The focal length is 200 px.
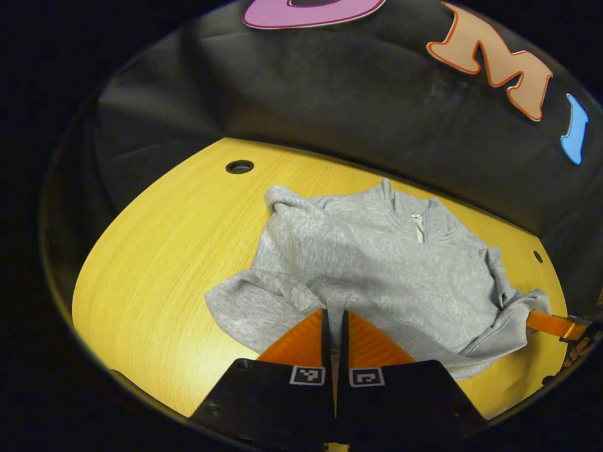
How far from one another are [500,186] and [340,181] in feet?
1.247

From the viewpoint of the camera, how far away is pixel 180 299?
0.164 meters

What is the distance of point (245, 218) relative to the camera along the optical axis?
25.5cm

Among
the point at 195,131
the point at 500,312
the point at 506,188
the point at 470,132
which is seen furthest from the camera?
the point at 195,131

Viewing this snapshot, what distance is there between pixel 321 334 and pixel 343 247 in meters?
0.106

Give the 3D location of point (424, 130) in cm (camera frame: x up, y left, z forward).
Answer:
(20.5, -21.5, 28.0)

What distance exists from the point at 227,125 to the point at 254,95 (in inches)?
4.54

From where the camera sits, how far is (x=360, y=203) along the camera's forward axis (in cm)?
27.8

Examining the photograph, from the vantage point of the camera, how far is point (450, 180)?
331 millimetres

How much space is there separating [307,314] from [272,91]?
0.424 metres

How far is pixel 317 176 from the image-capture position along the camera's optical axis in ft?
1.152

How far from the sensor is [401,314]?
14.9 cm

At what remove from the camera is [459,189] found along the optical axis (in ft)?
1.100

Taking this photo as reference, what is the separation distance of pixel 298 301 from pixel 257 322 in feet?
0.132

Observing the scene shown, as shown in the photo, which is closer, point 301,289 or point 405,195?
point 301,289

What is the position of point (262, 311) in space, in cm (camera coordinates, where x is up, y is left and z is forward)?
(-7.8, 3.4, 15.0)

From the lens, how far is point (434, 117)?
0.251m

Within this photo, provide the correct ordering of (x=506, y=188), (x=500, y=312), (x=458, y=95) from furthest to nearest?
(x=506, y=188)
(x=458, y=95)
(x=500, y=312)

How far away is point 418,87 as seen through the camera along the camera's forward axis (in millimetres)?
220

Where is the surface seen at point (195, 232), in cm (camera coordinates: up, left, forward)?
(-0.8, 13.6, 23.0)

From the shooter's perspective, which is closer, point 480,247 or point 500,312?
point 500,312

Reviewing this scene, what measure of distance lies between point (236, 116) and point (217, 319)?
449 millimetres

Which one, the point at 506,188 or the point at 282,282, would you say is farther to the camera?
the point at 506,188
